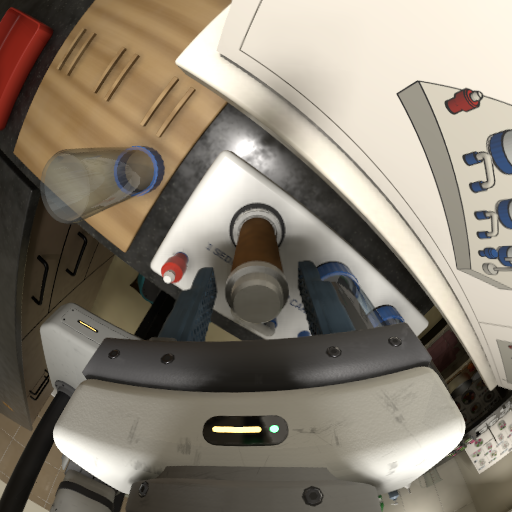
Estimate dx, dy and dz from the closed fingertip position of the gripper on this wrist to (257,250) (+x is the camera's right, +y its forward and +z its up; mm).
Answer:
(1, -3, 18)

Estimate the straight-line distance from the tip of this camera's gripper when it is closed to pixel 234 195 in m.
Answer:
0.116

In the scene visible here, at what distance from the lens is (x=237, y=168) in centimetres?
23.6

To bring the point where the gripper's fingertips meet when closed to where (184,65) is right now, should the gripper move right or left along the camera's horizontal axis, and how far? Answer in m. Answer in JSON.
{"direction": "left", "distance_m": 0.029}

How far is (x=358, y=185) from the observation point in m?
0.095

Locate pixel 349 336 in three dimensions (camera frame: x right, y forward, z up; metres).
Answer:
(0.030, 0.071, -0.026)

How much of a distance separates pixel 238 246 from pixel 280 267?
4.5 centimetres

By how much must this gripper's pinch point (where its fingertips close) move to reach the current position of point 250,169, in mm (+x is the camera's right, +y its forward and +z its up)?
(-6, 75, 102)

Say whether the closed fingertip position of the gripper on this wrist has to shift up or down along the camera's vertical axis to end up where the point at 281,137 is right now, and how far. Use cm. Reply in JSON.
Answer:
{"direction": "up", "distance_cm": 6.1}

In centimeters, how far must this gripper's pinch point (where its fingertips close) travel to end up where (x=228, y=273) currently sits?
12.4

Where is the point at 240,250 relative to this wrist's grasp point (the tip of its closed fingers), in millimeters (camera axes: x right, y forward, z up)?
(-11, 8, 18)

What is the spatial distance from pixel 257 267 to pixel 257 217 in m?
0.112

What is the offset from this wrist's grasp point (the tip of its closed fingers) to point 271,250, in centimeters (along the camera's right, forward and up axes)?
(1.0, 0.5, 1.8)

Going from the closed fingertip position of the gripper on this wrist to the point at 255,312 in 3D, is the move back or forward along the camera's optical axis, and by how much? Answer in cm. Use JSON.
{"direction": "back", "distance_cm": 2.7}

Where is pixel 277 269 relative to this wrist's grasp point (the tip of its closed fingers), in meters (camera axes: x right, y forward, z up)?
(0.012, -0.022, 0.006)

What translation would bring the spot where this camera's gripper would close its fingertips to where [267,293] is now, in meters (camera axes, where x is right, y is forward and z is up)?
(0.006, -0.032, -0.006)

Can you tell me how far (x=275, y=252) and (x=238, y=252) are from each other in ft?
0.085

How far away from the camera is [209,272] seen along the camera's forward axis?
0.500 feet

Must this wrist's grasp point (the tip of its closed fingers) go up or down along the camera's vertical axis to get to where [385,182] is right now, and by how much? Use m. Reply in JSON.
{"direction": "up", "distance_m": 0.043}

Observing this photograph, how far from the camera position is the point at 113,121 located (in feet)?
0.787
